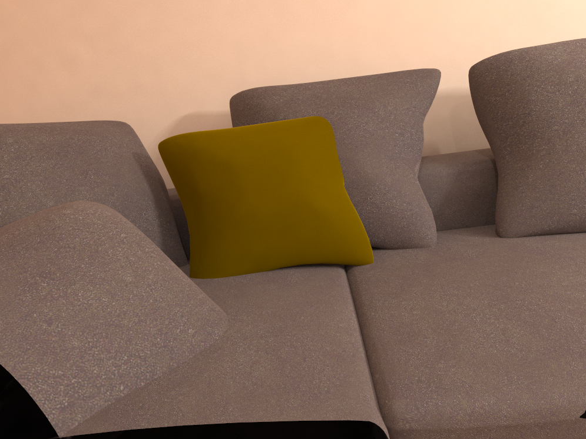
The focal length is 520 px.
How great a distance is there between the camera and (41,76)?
215cm

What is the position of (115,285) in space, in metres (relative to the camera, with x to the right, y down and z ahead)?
(-0.36, 0.13, 1.05)

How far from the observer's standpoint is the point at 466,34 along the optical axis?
2.08 meters

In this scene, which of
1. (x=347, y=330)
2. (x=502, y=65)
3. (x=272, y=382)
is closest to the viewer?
(x=272, y=382)

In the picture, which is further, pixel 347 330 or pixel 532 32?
pixel 532 32

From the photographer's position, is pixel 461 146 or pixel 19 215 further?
pixel 461 146

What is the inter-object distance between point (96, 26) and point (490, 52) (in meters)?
1.58

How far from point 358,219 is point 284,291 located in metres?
0.36

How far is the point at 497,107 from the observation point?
65.5 inches

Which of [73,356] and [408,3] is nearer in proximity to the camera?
[73,356]

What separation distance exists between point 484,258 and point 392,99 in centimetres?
62

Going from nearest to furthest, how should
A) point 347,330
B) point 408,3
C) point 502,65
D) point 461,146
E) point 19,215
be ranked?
point 347,330, point 19,215, point 502,65, point 408,3, point 461,146

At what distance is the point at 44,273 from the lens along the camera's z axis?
1.01m

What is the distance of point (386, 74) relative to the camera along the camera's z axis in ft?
6.02

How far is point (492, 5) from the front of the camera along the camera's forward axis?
6.74 ft

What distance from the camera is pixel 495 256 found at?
1.43m

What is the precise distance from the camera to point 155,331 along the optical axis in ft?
3.44

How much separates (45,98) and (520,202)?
6.14ft

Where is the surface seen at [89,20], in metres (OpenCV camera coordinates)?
(-0.81, -0.79, 2.09)

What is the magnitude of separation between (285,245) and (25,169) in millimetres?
748

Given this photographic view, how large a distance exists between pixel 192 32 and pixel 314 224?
106 centimetres

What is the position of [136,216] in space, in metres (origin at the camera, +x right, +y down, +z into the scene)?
(-0.48, -0.01, 1.60)

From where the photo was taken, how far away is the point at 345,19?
207 centimetres
